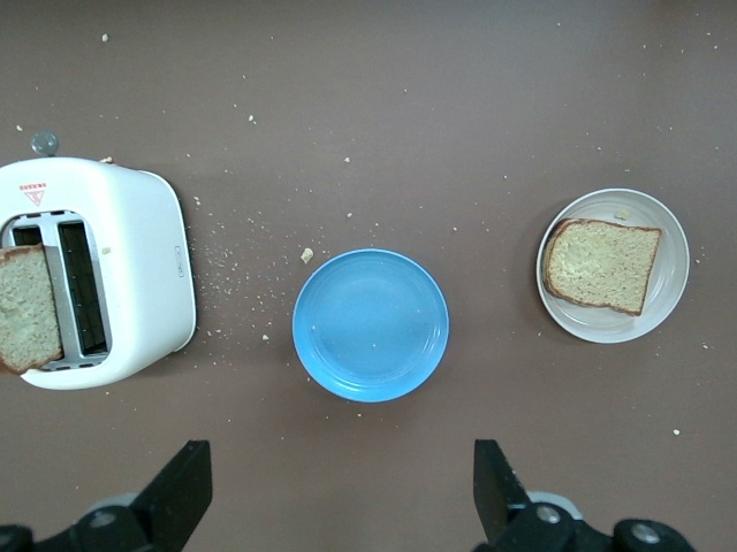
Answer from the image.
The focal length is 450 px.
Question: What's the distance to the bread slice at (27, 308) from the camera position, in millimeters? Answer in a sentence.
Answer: The bread slice at (27, 308) lies at roughly 389 millimeters from the camera.

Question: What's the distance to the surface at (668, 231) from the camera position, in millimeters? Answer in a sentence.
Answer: The surface at (668, 231) lies at roughly 565 millimeters from the camera.

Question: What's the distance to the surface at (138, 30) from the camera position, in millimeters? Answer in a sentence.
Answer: The surface at (138, 30) lies at roughly 544 millimeters from the camera.

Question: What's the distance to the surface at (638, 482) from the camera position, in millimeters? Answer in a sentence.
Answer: The surface at (638, 482) lies at roughly 621 millimeters from the camera.

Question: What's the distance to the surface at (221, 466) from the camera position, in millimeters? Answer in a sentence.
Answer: The surface at (221, 466) lies at roughly 608 millimeters from the camera.

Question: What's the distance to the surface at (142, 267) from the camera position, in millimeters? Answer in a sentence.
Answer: The surface at (142, 267) lies at roughly 444 millimeters from the camera.

